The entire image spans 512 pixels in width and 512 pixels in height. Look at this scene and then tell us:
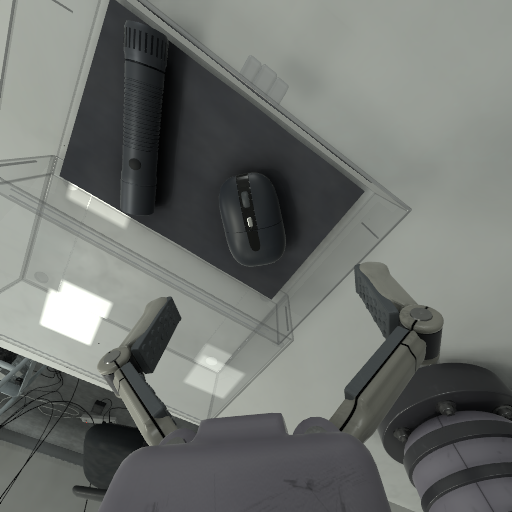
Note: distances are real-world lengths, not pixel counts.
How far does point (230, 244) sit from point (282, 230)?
5.5 cm

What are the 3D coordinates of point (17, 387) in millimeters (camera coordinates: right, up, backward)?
(-1234, -681, -1291)

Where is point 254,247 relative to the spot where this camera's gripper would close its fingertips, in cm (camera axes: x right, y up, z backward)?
(-0.4, 2.7, -12.2)

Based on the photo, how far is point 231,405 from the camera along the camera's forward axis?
1.433ft

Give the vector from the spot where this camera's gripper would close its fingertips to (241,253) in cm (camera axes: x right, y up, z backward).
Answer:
(-1.8, 2.1, -12.8)

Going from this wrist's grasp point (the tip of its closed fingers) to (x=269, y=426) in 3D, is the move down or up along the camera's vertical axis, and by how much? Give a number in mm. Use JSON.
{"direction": "down", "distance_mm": 19}

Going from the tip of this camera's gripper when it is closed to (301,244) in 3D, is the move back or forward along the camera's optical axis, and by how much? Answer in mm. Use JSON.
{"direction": "forward", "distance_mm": 158}

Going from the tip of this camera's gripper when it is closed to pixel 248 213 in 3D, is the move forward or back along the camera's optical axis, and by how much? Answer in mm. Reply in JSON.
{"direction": "forward", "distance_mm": 110}

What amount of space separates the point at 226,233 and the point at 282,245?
0.06m

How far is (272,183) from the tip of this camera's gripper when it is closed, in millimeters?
161

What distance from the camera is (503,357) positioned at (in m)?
0.36

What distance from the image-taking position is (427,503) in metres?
0.30

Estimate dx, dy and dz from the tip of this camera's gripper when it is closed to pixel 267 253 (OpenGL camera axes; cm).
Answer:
(0.9, 2.1, -12.7)

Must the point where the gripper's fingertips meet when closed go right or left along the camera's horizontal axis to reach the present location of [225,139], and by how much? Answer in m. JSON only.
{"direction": "left", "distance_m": 0.032}

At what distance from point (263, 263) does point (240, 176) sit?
9.2 cm

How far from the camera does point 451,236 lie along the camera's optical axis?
284mm

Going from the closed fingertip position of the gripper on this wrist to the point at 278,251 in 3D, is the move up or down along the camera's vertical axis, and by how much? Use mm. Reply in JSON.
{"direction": "up", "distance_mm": 23}

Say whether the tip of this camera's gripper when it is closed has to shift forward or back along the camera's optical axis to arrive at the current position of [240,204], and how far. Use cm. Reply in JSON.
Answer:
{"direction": "forward", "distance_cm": 11.1}

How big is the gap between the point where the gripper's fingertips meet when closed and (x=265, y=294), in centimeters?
19.3

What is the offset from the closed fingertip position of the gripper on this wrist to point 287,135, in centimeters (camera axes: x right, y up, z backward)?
(2.7, 13.4, -11.0)
